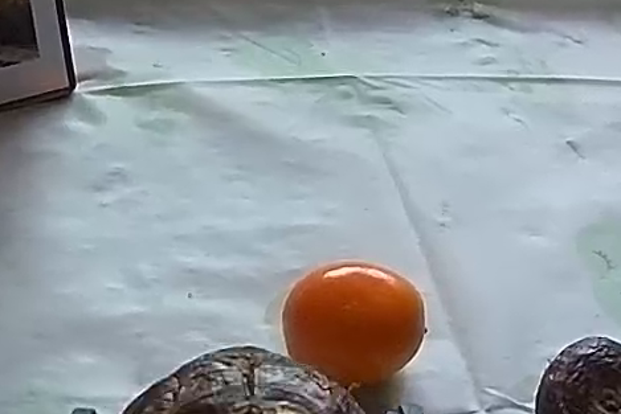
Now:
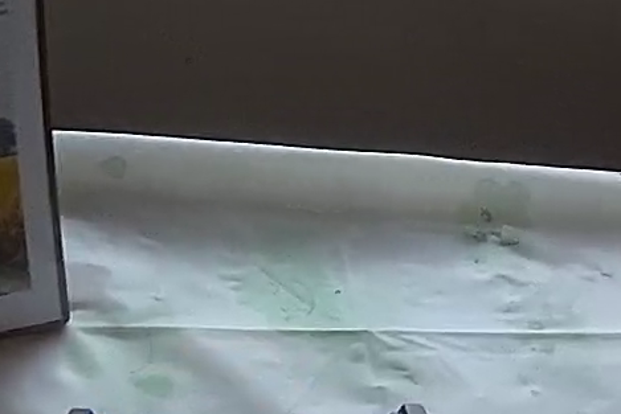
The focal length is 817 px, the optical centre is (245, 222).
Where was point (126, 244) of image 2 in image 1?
[124, 31]
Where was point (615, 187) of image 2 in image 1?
out of view
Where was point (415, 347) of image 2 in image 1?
[398, 87]
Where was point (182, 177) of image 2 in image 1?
out of view
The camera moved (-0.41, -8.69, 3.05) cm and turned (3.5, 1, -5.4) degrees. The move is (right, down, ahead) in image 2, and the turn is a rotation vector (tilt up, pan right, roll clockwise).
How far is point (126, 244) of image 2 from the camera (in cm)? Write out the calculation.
Same point in image 1: (124, 31)
Lens distortion: too large to triangulate
Depth: about 37.4 cm
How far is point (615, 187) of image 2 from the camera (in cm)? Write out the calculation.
Same point in image 1: out of view, so can't triangulate
Depth: about 45.0 cm
